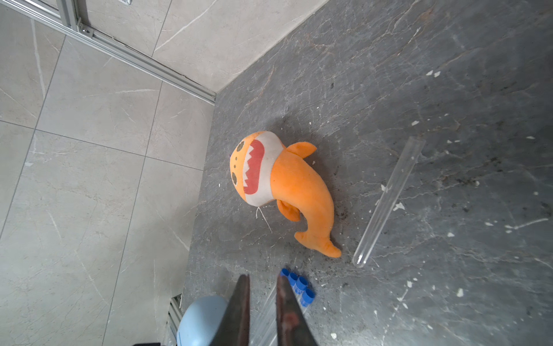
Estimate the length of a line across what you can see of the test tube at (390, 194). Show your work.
Actual size ~ 15.1 cm
Opposite edges: (356, 266), (417, 139)
Size in the image = sqrt((417 - 356)**2 + (266 - 139)**2) = 141 px
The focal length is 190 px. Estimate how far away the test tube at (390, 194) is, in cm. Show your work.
Depth = focal length * actual size / size in the image = 190 * 15.1 / 141 = 20.3 cm
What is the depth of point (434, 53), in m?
0.215
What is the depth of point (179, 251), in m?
0.683
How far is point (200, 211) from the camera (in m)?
0.634
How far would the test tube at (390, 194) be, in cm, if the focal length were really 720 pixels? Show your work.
Depth = focal length * actual size / size in the image = 720 * 15.1 / 141 = 77.1 cm
